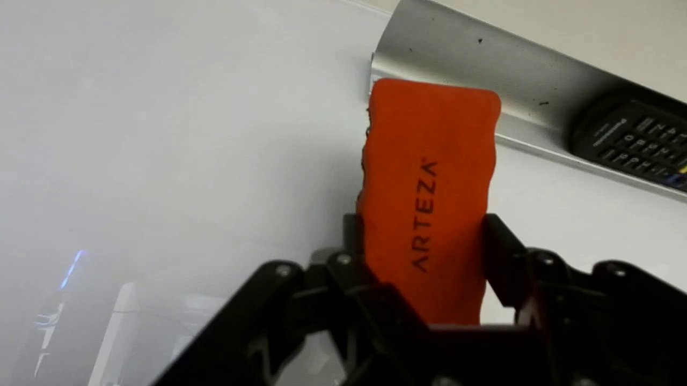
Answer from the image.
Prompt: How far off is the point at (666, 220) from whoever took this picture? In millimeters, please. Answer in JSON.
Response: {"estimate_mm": 317}

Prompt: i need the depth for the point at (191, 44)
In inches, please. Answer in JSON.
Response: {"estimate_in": 9.5}

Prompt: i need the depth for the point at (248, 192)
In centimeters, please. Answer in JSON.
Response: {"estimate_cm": 21.2}

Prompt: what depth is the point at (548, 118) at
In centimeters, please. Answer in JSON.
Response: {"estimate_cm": 29.9}

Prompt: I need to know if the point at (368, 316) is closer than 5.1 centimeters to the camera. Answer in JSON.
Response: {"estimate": false}

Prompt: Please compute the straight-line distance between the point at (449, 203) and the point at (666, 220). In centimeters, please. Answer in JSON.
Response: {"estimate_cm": 26.8}

